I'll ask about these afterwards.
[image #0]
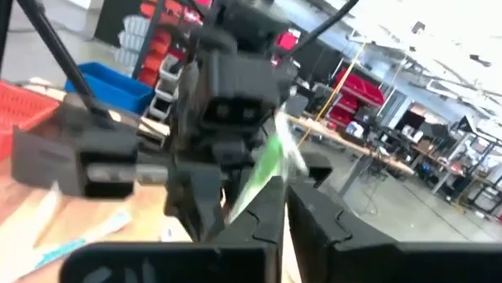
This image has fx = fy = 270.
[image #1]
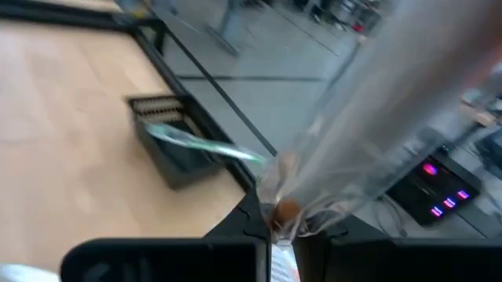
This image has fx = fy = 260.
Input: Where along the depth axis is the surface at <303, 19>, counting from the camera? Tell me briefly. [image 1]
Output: The range from the camera to the surface at <303, 19> is 5.10 meters.
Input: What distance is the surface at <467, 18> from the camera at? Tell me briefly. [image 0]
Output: The estimated depth of the surface at <467, 18> from the camera is 3.70 meters.
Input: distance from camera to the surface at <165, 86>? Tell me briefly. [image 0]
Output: From the lens, the surface at <165, 86> is about 2.18 meters away.
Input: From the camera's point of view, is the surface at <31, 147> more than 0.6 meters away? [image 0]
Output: no
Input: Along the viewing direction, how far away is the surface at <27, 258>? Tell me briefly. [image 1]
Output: Seen from the camera, the surface at <27, 258> lies at a depth of 0.23 meters.
